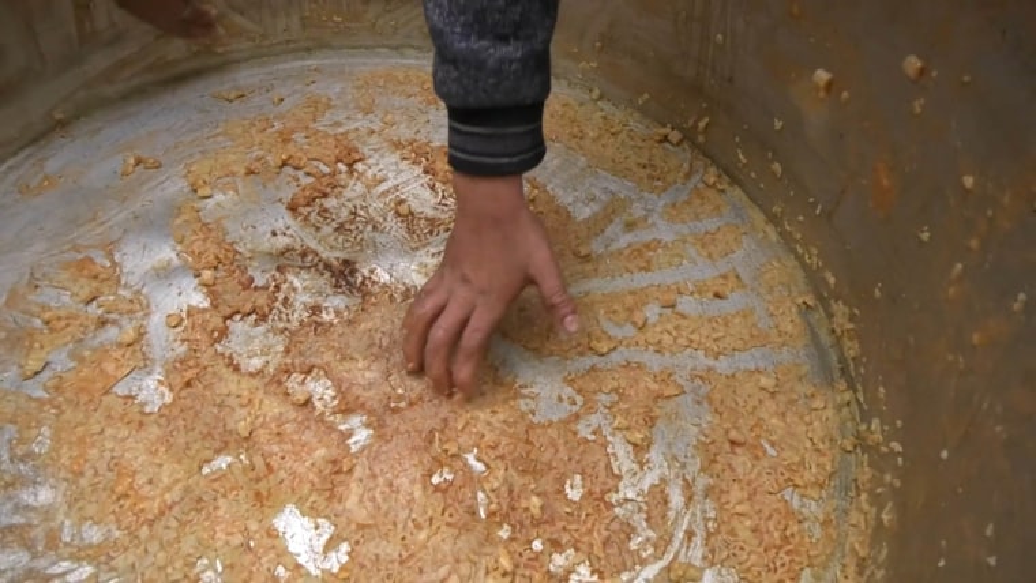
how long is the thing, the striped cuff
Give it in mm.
75 millimeters
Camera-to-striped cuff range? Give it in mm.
1166 millimeters
